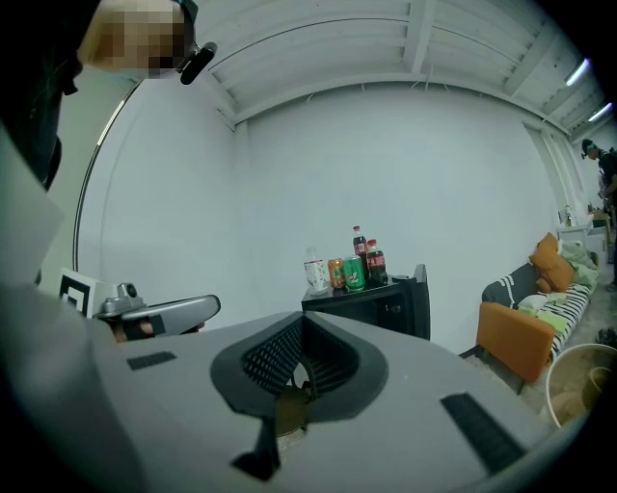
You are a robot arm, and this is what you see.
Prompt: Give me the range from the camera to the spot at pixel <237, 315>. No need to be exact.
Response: 90 cm

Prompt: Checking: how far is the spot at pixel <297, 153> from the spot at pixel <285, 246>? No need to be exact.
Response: 79 cm

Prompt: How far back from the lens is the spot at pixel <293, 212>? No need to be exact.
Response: 108 cm

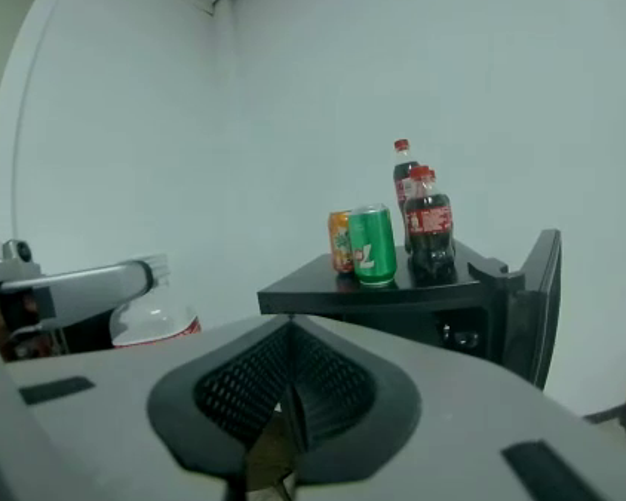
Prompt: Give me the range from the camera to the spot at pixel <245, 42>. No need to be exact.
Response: 88 cm

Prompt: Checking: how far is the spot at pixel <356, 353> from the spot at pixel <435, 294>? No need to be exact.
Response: 24 cm

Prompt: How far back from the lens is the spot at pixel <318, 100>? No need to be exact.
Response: 80 cm

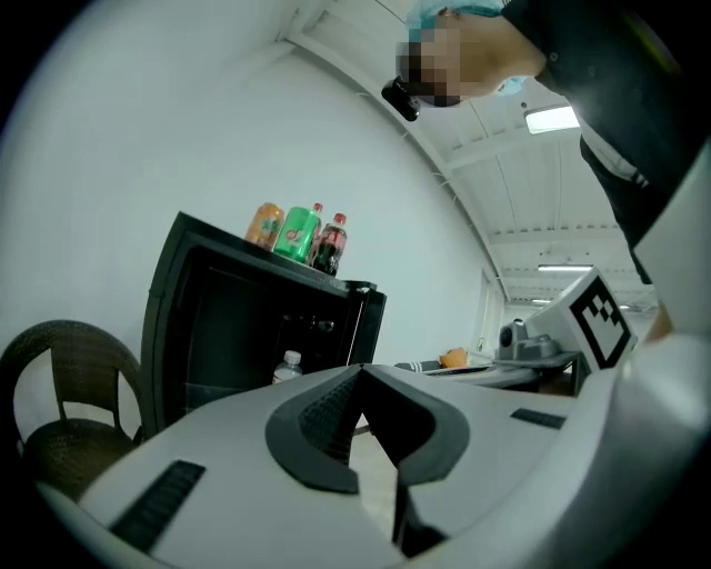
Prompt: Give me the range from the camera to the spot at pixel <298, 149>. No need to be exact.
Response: 78 cm

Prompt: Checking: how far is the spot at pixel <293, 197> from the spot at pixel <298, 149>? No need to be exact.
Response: 31 cm

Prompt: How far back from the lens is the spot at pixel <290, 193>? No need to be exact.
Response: 78 cm

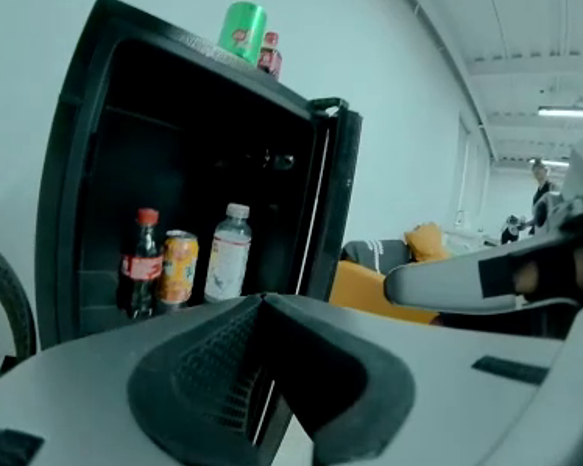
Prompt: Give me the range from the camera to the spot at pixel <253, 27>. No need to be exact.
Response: 24 cm

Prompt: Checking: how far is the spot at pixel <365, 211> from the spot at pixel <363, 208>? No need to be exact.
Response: 3 cm

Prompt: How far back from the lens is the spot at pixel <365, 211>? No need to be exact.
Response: 148 cm

